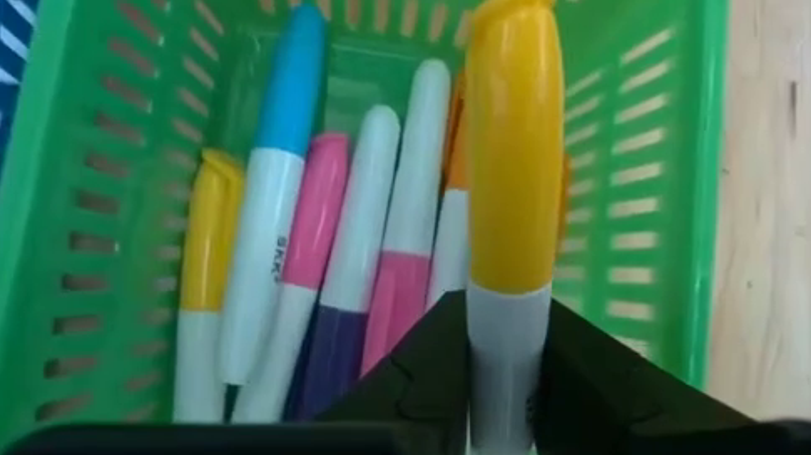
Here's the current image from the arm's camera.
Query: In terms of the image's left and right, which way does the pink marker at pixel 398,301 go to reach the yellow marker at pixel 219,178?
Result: left
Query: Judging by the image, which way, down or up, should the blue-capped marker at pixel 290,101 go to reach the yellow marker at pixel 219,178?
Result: down
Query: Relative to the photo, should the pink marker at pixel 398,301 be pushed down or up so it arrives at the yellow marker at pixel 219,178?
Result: up
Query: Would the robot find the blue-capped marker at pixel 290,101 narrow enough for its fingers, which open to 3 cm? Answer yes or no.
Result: yes
